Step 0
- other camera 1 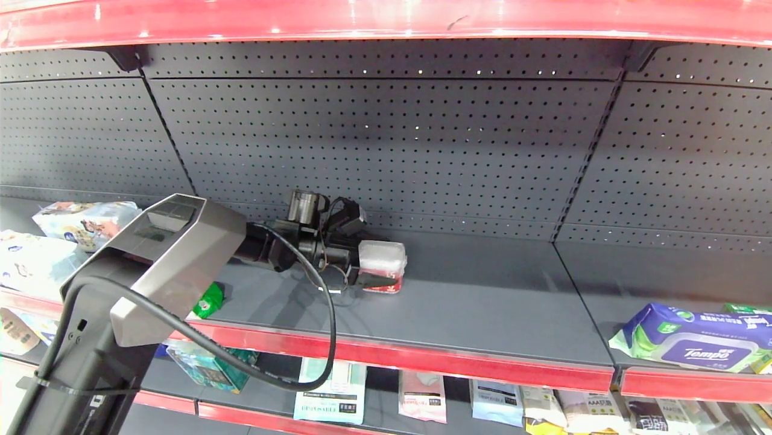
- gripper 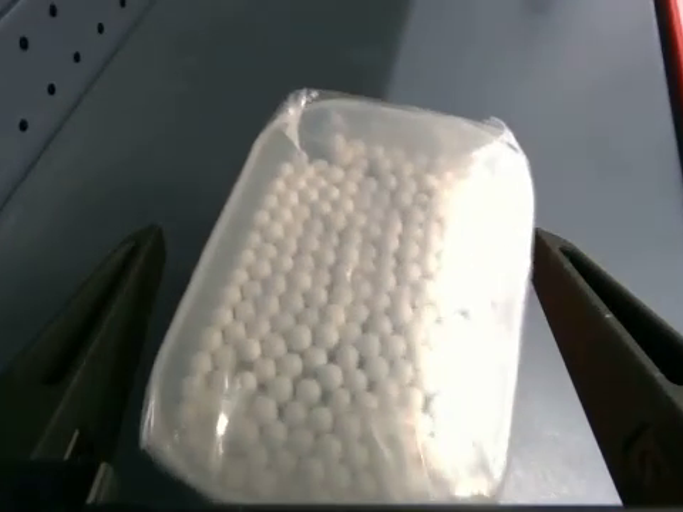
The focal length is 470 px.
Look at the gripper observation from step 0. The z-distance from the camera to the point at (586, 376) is 0.102 meters.
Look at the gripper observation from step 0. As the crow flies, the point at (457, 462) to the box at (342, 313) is 0.031 meters.
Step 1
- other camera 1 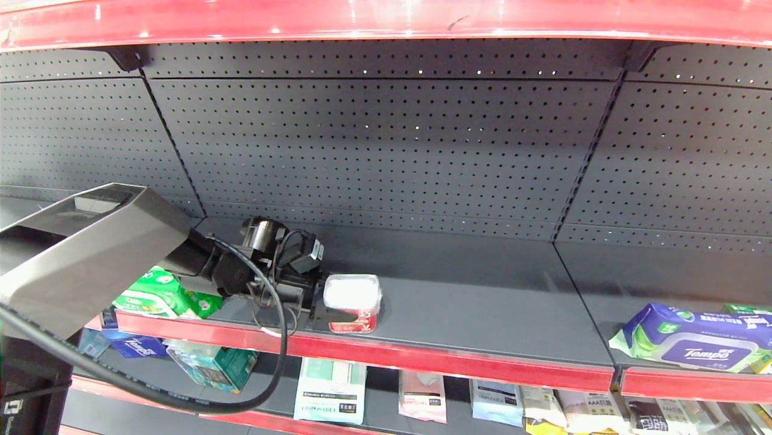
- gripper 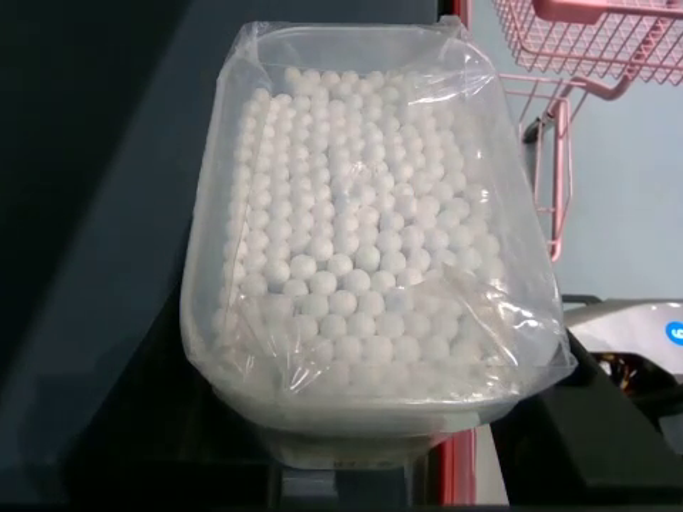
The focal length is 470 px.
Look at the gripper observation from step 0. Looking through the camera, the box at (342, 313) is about 0.085 meters away.
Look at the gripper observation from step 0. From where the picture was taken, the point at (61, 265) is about 0.186 meters away.
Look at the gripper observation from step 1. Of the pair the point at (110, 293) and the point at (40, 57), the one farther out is the point at (40, 57).
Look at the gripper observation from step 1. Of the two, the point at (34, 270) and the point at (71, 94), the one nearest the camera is the point at (34, 270).
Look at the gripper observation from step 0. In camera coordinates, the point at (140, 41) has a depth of 0.259 meters.
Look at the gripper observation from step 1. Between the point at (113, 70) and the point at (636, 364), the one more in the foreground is the point at (113, 70).
